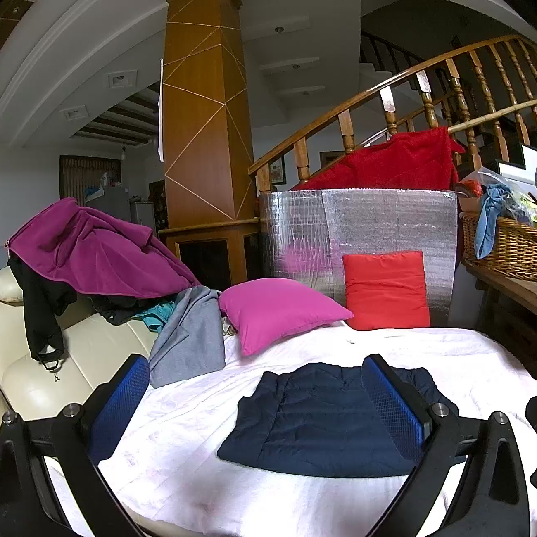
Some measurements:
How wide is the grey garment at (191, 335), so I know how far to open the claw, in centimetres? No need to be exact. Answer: 23 cm
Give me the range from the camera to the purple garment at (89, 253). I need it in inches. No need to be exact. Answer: 25 in
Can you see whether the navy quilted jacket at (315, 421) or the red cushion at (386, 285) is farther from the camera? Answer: the red cushion
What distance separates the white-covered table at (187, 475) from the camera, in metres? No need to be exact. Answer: 0.38 m
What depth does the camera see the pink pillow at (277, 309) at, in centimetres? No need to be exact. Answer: 80 cm
